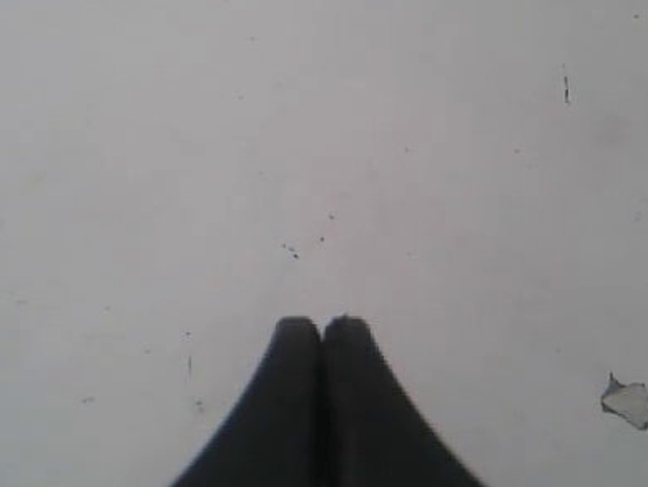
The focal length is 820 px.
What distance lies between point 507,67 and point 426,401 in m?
0.24

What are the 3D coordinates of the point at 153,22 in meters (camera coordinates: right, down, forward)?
(-0.087, -0.112, 0.405)

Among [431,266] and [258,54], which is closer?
[431,266]

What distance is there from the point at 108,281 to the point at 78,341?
0.03 meters

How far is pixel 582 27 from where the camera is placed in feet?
1.68

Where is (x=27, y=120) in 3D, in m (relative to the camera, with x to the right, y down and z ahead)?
(-0.123, -0.051, 0.335)

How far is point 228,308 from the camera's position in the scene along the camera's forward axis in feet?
0.97

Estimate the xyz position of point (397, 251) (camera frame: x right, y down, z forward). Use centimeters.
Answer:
(3.0, 0.3, 33.5)

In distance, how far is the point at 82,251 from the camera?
29.6 centimetres

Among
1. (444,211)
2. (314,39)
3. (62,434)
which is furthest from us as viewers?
(314,39)

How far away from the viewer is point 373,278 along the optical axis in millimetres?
322

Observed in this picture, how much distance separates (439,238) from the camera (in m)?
0.35

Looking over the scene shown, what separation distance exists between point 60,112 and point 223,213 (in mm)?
86

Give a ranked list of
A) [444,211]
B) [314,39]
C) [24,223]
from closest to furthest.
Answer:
[24,223] → [444,211] → [314,39]

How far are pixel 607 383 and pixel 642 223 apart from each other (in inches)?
4.15

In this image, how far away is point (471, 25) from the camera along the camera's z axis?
1.576 feet

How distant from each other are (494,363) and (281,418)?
0.754 feet

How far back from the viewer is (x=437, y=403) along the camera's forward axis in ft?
0.95

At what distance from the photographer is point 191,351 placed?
279mm

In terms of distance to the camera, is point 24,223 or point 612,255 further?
point 612,255

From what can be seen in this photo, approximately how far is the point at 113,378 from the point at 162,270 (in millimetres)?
48

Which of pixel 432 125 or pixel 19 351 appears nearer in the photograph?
pixel 19 351

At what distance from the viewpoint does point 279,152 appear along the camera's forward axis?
14.17 inches
